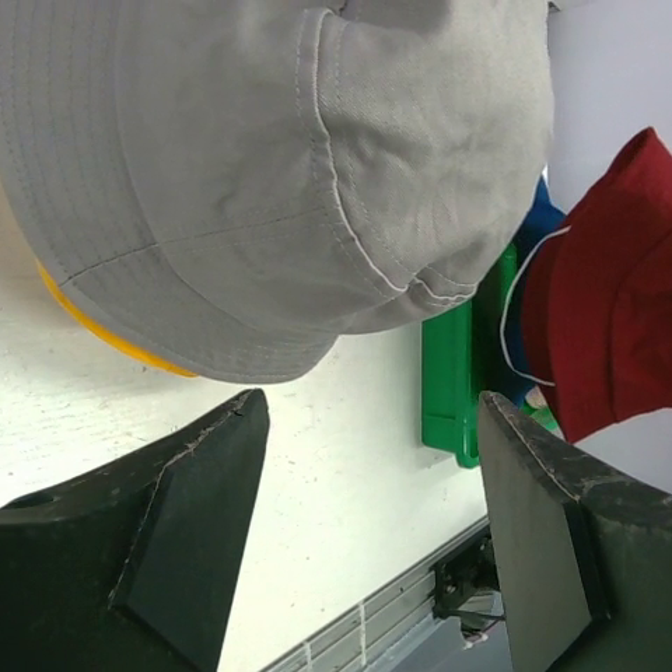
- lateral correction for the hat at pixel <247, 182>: left
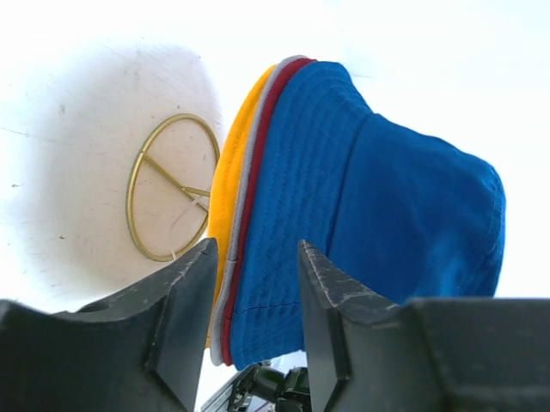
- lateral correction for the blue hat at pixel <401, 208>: right
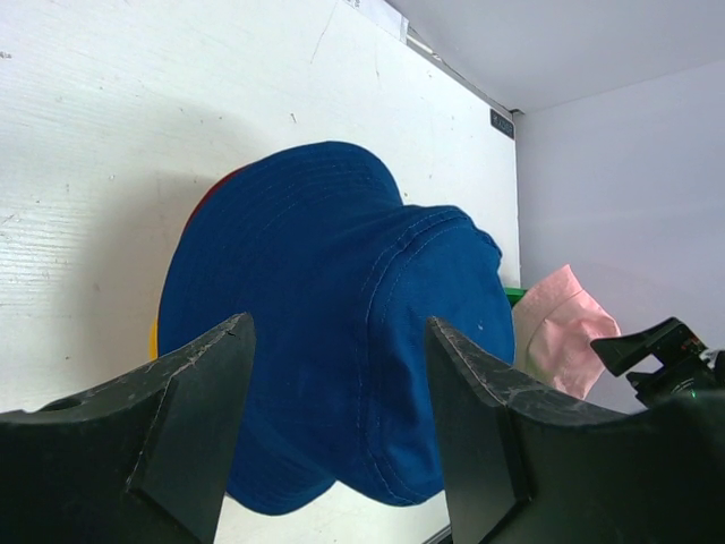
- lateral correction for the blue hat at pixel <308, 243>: left
